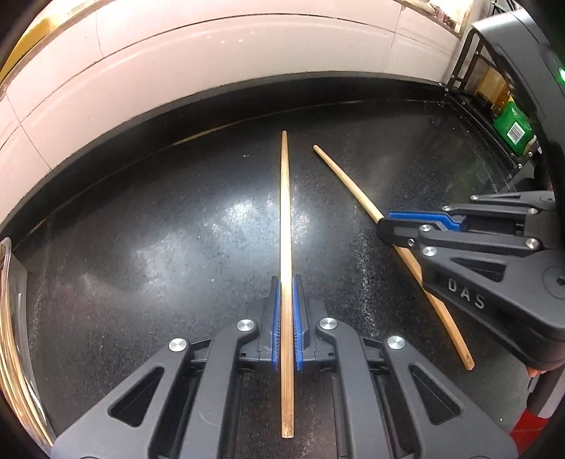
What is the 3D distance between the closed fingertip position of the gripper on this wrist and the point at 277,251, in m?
0.023

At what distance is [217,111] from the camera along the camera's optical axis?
0.185 metres

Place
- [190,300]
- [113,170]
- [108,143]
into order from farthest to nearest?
[113,170]
[108,143]
[190,300]

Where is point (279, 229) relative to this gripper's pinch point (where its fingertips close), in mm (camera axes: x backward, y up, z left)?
(-18, 34, 2)

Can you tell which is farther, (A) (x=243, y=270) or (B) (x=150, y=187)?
(B) (x=150, y=187)

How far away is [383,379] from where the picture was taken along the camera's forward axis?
2.24 inches

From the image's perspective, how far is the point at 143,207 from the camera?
0.497 ft

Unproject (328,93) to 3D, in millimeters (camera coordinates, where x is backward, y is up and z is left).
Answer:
(-221, 163, -55)

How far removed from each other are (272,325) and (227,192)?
11.1 cm

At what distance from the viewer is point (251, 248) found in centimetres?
14.1

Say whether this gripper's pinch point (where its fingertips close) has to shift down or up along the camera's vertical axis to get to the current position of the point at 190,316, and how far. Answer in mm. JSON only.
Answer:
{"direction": "down", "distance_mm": 19}

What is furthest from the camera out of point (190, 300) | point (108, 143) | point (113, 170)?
point (113, 170)

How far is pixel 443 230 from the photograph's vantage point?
0.095 meters

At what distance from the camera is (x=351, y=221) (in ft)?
0.508

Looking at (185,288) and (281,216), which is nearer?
(185,288)

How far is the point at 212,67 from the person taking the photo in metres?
0.156

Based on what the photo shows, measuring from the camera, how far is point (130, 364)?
0.312ft

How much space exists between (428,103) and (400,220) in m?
0.358

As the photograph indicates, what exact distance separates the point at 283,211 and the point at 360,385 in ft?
0.382

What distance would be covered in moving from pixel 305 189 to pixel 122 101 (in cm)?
19.0

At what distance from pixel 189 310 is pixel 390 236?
0.456 ft

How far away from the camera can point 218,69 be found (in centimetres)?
16.0

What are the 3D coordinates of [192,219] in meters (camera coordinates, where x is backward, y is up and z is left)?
(-0.148, 0.006, 0.065)

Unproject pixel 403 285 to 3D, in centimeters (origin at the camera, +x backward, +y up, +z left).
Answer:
(-13.3, -4.1, -8.6)

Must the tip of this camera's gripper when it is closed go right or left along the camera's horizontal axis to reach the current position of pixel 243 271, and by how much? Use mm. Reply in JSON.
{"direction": "left", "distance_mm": 25}

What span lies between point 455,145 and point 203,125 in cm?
34.6

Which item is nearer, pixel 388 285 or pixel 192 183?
pixel 388 285
